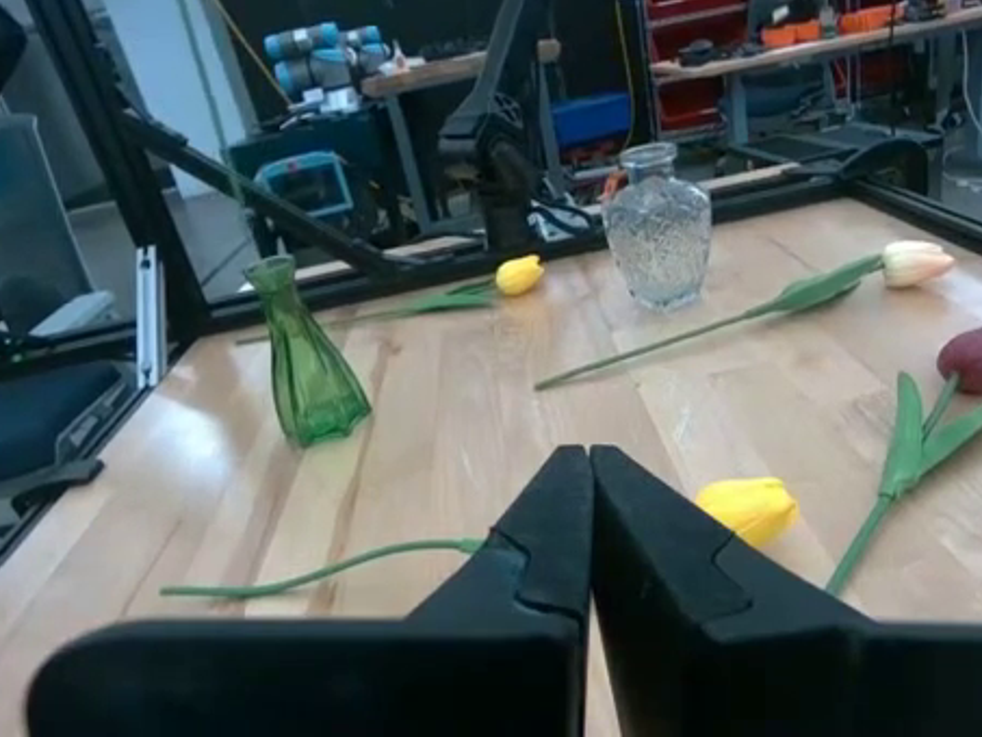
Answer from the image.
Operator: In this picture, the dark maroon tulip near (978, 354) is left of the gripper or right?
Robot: right
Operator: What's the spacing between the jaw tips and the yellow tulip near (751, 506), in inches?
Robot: 8.6in
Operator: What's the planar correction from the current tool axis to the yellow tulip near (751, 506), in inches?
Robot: 3.4in right; 4.5in down
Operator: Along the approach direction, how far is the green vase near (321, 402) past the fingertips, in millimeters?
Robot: 357mm
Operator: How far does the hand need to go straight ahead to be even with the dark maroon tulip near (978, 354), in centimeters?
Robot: 26.6cm
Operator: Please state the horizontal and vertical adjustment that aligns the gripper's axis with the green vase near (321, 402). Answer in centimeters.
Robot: 15.6cm left; 15.4cm down
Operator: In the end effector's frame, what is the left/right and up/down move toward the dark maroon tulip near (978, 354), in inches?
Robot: 9.5in right; 3.2in down
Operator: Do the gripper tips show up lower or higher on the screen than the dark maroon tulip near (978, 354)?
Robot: lower
